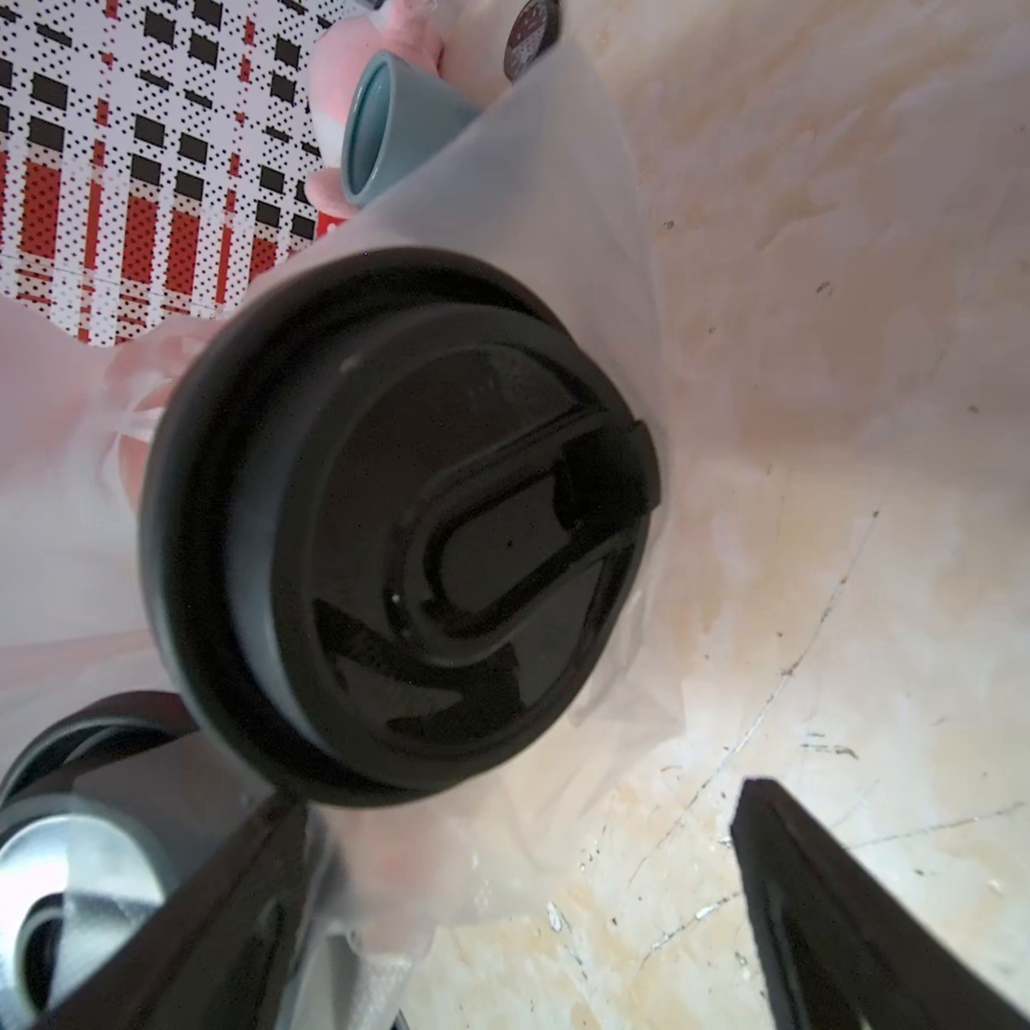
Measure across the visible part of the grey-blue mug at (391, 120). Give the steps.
Actual size ≈ 8.1 cm
Endpoints: (341, 171), (437, 75)
Apparent size = sqrt((437 - 341)^2 + (171 - 75)^2) = 136 px
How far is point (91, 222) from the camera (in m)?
0.496
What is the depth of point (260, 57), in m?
0.543
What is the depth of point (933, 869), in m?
0.155
